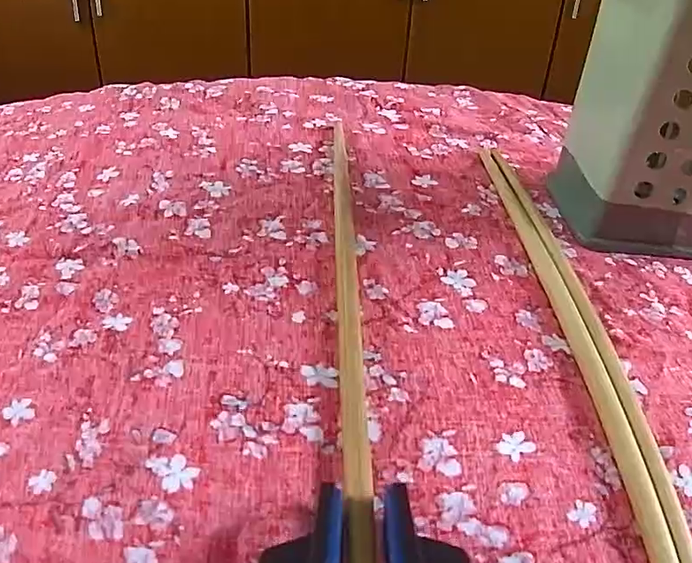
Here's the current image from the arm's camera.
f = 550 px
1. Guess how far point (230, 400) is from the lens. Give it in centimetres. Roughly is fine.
15 cm.
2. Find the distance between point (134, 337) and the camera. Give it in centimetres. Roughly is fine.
16 cm.
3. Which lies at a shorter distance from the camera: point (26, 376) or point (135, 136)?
Point (26, 376).
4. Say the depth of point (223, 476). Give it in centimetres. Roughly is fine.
13 cm.
